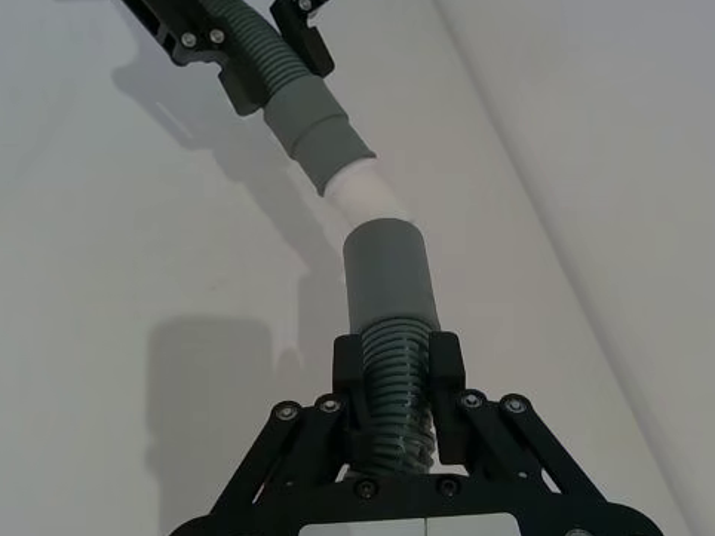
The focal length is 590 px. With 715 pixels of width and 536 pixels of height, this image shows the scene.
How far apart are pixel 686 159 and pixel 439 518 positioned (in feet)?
1.24

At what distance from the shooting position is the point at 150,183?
26.4 centimetres

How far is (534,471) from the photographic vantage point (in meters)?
0.12

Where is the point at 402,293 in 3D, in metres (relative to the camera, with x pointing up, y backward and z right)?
(-0.008, -0.173, 0.013)

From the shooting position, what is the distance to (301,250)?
283mm

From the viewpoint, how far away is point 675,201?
1.316 ft

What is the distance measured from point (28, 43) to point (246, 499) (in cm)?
25.8

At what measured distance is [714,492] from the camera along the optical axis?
0.36 metres

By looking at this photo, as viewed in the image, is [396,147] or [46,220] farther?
[396,147]

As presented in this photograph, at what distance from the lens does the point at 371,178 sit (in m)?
0.19

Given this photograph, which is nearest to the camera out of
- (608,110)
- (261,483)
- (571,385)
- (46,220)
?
(261,483)

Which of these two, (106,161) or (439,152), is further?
(439,152)

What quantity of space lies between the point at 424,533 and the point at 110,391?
5.70 inches

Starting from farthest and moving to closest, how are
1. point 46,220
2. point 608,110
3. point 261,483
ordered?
point 608,110 → point 46,220 → point 261,483

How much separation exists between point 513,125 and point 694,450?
11.04 inches

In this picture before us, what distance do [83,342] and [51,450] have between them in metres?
0.04

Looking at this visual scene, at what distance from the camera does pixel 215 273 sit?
254 mm

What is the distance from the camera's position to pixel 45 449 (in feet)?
0.62

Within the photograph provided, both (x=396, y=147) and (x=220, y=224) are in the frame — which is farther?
(x=396, y=147)

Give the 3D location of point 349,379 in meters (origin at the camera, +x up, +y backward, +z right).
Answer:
(-0.030, -0.154, -0.002)

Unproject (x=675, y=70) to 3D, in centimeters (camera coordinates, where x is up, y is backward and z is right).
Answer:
(13.7, -40.1, 22.1)

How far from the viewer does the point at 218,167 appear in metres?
0.29

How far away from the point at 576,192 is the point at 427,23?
0.18 metres
